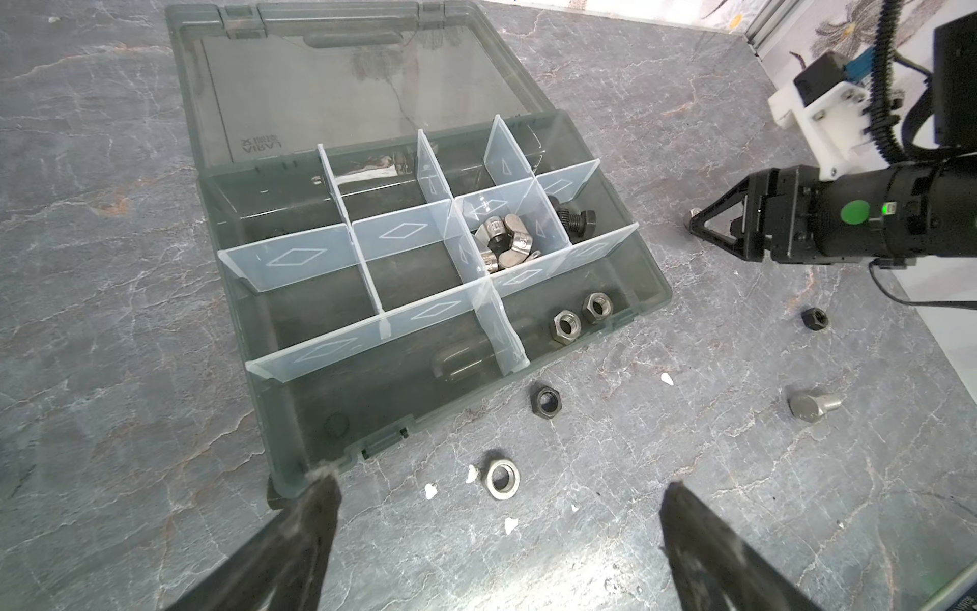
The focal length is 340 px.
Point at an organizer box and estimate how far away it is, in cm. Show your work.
Pixel: (327, 402)
Edge pixels: (215, 259), (603, 173)
Size in the image = sqrt((603 - 215)**2 + (259 - 173)**2) = 397 px
Actual size ~ 29.4 cm
Depth = focal length * actual size / size in the image = 340 * 29.4 / 397 = 25.2 cm
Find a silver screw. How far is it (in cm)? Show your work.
Pixel: (810, 406)
Edge pixels: (790, 409), (840, 403)
Size in the image = sqrt((840 - 790)**2 + (409 - 403)**2) = 50 px
Actual size ~ 5.1 cm
Depth = focal length * actual size / size in the image = 340 * 5.1 / 50 = 34.7 cm
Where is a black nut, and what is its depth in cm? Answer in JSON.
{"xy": [547, 407], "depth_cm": 26.8}
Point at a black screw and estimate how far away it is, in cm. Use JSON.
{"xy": [579, 222], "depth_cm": 32.4}
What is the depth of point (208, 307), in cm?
23.5
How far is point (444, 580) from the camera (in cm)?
21.5
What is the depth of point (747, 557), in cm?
6.7
